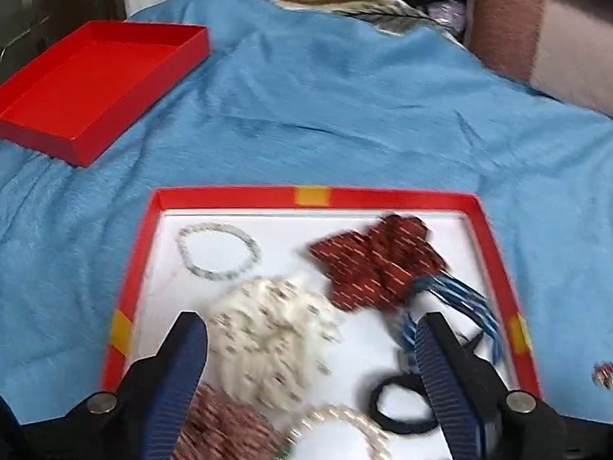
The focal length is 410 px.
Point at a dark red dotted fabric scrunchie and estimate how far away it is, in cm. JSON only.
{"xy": [377, 264], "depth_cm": 26.9}
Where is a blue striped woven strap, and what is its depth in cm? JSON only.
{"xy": [460, 302], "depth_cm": 22.0}
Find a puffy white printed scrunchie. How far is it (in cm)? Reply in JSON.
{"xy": [269, 341], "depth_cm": 22.5}
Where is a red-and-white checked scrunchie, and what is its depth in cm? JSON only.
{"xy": [222, 449], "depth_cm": 17.9}
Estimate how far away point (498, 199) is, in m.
0.36
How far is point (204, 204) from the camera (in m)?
0.32
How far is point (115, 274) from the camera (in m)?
0.28
